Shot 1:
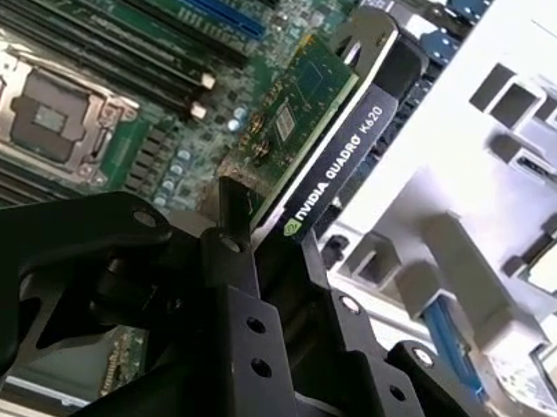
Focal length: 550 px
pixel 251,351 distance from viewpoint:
8 centimeters
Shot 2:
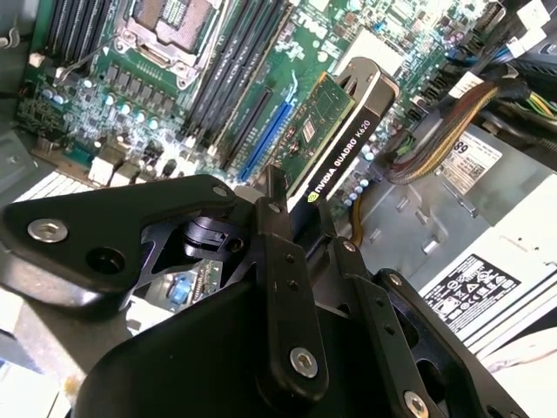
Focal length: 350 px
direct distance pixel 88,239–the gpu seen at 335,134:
9 centimeters
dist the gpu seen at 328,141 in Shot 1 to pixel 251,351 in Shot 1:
6 centimeters
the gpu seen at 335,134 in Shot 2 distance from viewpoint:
12 centimeters
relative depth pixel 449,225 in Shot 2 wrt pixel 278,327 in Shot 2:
18 centimeters
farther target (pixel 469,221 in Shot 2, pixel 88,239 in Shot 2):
Pixel 469,221 in Shot 2
